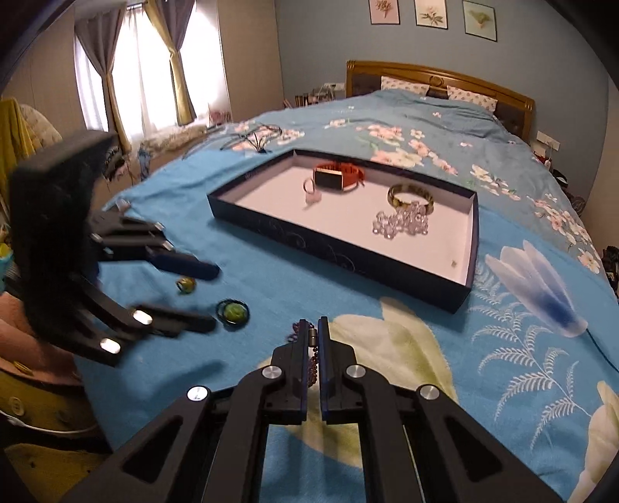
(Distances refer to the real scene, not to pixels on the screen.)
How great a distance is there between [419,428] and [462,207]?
11.67 inches

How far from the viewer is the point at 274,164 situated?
349mm

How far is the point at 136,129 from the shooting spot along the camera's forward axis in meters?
1.588

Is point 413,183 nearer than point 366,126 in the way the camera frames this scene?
Yes

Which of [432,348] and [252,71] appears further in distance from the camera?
[252,71]

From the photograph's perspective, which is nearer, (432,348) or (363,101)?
(432,348)

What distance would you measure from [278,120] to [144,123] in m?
1.739

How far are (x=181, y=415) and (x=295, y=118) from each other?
4.362 feet

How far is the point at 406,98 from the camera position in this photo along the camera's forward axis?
139.1 cm

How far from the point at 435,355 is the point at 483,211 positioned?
0.233 m

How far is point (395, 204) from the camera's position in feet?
0.889

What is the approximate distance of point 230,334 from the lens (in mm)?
169

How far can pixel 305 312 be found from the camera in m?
0.180

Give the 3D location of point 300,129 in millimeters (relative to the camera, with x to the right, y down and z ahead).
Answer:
(-46, -637, 958)

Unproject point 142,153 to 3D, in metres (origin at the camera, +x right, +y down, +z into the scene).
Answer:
(-1.498, -1.019, 1.535)

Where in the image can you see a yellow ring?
(184, 285)

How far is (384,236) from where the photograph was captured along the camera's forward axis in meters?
0.235

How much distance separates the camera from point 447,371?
0.437ft
